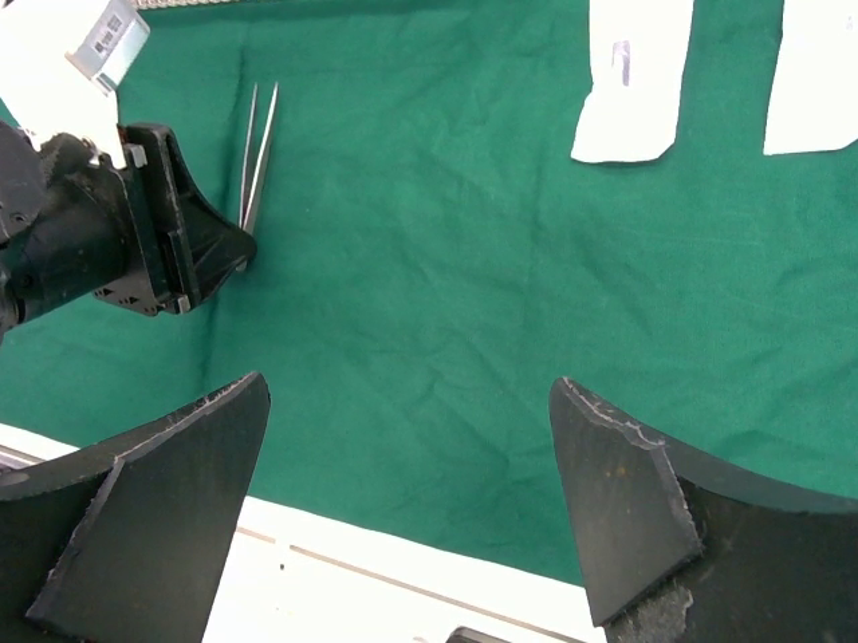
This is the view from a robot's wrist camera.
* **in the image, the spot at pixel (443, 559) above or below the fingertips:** below
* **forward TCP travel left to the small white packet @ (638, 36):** 22 cm
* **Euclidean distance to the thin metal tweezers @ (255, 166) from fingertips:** 28 cm
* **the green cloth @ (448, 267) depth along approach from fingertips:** 15 cm
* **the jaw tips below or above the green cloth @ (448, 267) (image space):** below
